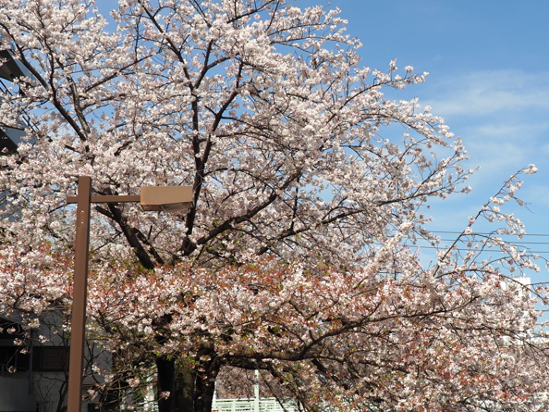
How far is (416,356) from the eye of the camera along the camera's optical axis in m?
12.3

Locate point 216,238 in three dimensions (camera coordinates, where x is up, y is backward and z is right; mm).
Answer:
(-706, -16831, -1240)

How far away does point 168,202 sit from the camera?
907 centimetres

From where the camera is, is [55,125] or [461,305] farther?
[55,125]

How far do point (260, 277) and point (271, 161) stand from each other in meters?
3.49

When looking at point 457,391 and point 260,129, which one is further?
point 260,129

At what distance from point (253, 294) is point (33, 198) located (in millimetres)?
5316

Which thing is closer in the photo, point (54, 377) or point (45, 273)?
point (45, 273)

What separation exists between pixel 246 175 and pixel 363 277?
612cm

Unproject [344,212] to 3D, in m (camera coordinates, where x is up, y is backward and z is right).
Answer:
(-0.13, -15.80, 1.44)

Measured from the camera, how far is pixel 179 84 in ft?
49.1

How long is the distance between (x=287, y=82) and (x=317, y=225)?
2.85 m

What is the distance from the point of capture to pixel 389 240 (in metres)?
12.8

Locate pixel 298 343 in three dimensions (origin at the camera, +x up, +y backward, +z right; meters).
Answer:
(-2.31, -12.82, 0.40)

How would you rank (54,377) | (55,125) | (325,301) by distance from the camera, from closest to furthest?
(325,301) → (55,125) → (54,377)

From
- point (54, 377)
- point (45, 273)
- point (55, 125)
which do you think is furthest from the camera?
point (54, 377)

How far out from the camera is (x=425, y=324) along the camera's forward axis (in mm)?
12802

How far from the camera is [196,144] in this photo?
15.2 metres

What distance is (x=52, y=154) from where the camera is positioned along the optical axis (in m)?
15.5

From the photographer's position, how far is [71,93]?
1613 centimetres

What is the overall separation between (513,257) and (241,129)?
608cm

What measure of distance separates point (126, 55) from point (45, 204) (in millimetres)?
3441

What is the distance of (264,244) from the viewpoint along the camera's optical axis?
54.8ft
